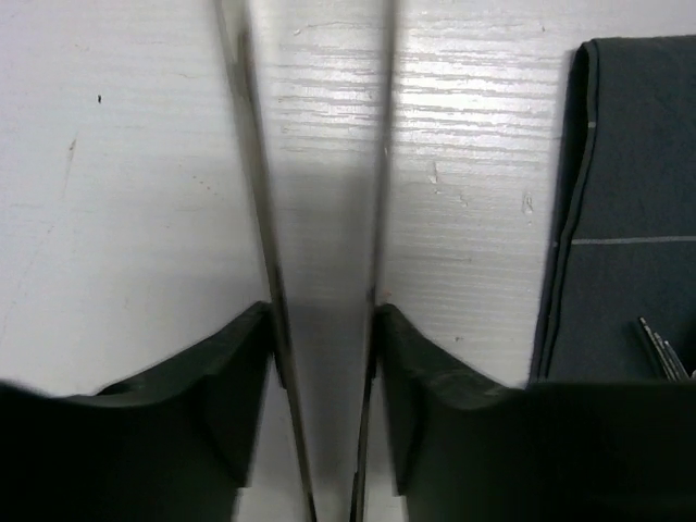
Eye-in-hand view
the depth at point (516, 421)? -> The camera is 4 cm from point (516, 421).
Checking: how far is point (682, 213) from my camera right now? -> Its depth is about 13 cm.
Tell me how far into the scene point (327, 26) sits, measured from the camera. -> It's roughly 13 cm from the lens.
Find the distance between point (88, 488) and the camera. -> I'd say 5 cm.
